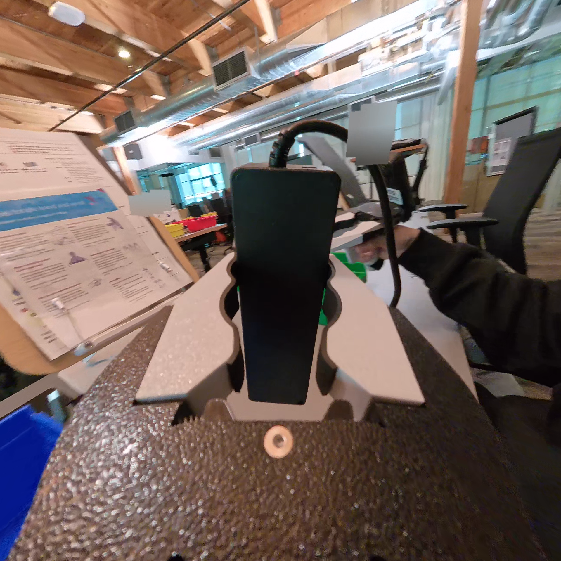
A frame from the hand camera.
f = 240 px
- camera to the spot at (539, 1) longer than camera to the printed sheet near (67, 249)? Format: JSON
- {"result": true}
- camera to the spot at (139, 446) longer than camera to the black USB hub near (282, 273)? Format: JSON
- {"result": false}
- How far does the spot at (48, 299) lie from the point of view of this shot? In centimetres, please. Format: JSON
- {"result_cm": 37.7}
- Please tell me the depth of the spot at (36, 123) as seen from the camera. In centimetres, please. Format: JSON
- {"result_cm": 483.8}
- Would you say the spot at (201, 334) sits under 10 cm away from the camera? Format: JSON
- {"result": true}
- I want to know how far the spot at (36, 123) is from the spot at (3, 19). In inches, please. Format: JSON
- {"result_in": 102.7}
